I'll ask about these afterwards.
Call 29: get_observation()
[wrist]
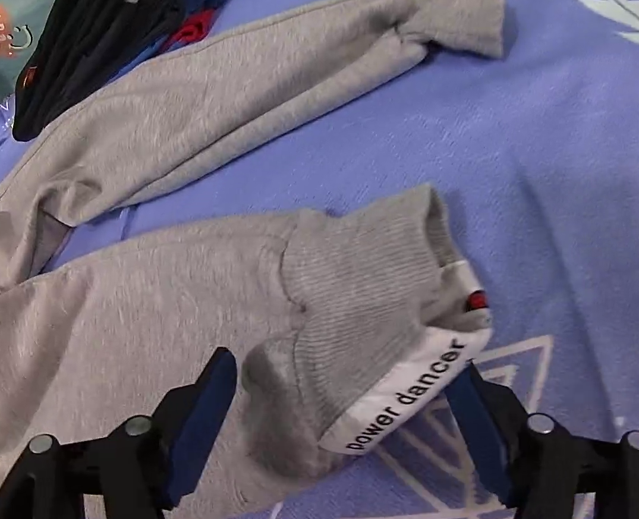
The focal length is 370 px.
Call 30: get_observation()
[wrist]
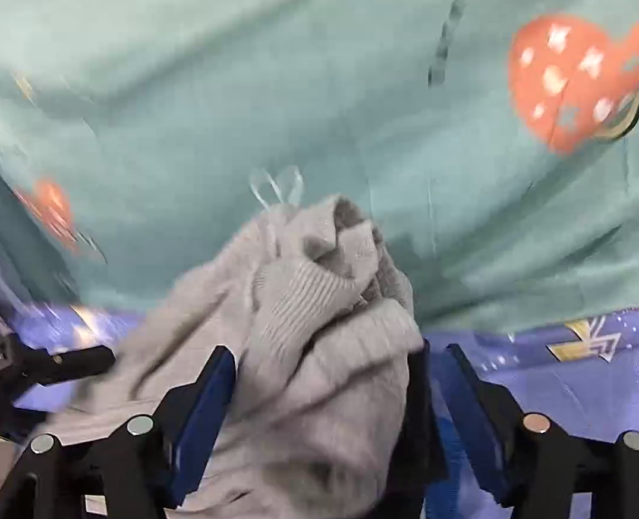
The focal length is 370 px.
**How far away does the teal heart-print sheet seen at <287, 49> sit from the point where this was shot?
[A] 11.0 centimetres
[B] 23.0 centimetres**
B

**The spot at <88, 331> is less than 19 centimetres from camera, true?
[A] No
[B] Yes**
A

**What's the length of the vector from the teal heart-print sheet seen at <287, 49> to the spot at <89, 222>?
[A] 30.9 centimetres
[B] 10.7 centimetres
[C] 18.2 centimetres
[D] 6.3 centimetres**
A

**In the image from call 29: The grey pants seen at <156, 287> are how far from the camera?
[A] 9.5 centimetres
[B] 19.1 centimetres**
B

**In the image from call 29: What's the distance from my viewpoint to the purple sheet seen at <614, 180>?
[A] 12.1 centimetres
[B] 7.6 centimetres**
A

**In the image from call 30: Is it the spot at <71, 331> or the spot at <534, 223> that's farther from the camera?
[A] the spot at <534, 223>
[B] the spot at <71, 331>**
B

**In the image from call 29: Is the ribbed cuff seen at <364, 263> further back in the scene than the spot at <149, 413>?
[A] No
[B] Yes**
A

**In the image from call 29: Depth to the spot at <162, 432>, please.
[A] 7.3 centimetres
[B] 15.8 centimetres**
A

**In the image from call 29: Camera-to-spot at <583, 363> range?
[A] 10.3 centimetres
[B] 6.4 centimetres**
A

